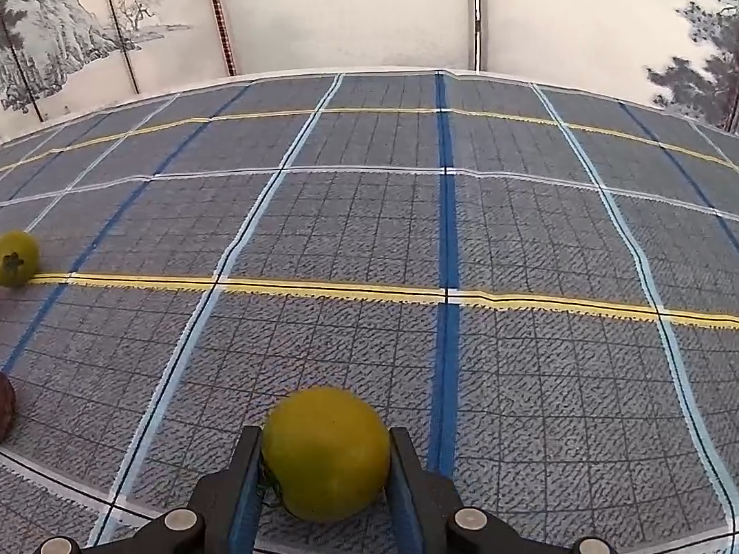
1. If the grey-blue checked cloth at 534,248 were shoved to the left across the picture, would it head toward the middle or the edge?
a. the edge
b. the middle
b.
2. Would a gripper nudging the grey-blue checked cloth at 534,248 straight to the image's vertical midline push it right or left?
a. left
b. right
a.
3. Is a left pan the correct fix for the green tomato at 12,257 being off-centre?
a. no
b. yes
b.
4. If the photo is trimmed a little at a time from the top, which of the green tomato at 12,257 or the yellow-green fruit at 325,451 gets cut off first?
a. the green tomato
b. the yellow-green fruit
a.
